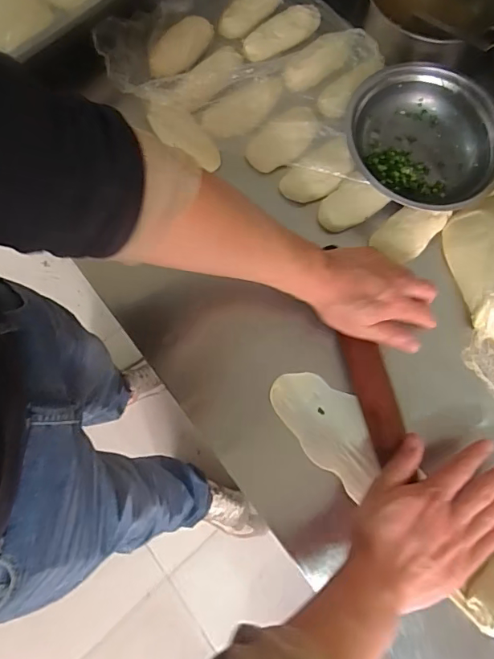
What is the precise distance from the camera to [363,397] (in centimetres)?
50.6

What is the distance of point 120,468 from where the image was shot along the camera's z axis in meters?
0.87

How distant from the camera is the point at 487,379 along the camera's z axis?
53.3 centimetres

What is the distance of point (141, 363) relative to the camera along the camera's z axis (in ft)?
4.50

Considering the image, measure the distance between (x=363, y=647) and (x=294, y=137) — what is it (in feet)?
1.73

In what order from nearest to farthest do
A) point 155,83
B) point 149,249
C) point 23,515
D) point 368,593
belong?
point 149,249 < point 368,593 < point 155,83 < point 23,515

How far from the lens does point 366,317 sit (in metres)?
0.48

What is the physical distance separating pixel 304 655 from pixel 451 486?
7.79 inches

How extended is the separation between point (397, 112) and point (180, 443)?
42.09 inches

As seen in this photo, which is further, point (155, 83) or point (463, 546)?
point (155, 83)

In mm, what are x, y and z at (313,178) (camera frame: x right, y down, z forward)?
(90, -205, 560)

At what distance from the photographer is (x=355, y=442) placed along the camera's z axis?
0.53 metres

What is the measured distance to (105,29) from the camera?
23.45 inches

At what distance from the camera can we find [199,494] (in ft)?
4.03

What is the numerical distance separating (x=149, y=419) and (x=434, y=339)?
842mm

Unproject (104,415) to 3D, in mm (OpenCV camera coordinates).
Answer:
(-352, 188, 1259)

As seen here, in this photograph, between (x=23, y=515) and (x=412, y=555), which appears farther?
(x=23, y=515)

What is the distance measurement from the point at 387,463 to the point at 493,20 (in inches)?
21.92

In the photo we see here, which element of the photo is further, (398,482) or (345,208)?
(345,208)

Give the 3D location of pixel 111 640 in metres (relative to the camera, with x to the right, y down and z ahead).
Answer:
(-0.313, 0.706, 1.327)

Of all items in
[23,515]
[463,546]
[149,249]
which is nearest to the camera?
[149,249]

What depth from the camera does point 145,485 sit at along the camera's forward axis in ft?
2.99

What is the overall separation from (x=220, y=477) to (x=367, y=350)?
0.95 m
